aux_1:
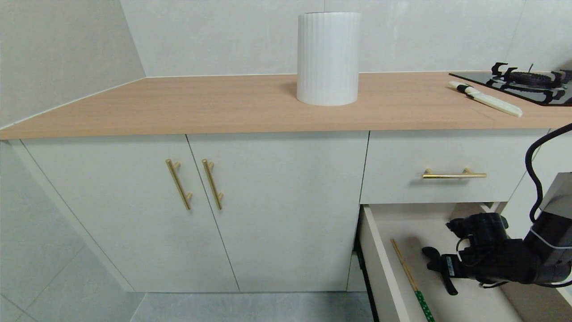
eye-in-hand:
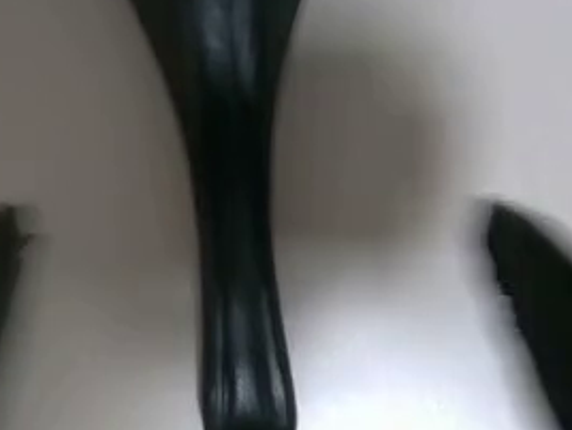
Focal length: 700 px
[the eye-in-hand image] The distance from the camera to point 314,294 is 7.2 in.
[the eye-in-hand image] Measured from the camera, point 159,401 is 7.4 in away.
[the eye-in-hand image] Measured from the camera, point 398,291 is 7.2 in away.
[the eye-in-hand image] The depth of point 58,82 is 6.5 in.
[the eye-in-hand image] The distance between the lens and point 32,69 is 6.5 in.
